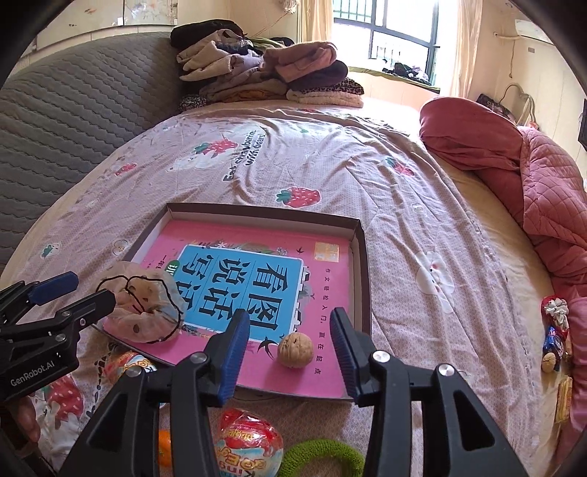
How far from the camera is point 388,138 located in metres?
0.56

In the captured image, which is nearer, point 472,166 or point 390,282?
point 390,282

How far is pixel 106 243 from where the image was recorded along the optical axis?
29.1 centimetres

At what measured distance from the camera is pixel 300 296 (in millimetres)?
247

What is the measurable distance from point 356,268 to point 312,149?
0.35 metres

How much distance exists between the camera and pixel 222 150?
48.4 centimetres

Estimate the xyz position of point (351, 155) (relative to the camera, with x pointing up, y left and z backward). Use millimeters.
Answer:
(236, -139, -473)

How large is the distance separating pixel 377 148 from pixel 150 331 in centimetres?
59.5

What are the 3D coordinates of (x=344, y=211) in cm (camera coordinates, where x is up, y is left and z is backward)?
(7.2, -8.5, -35.1)

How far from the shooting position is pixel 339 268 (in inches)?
10.74

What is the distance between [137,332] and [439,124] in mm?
875

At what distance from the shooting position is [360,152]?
0.48 m

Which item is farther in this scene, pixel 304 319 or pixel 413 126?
pixel 413 126

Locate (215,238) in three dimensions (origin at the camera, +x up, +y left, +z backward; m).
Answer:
(0.026, 0.106, -0.306)

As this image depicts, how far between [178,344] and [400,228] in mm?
348

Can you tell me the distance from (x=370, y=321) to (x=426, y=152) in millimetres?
525

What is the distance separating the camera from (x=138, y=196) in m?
0.38

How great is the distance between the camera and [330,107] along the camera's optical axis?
851 mm

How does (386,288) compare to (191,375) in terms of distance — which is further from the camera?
(386,288)

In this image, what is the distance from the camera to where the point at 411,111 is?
3.258ft

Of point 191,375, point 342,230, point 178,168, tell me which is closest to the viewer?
point 191,375

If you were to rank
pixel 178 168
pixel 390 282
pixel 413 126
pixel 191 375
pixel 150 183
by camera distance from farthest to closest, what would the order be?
pixel 413 126 → pixel 178 168 → pixel 150 183 → pixel 390 282 → pixel 191 375

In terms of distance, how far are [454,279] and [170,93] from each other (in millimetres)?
1385
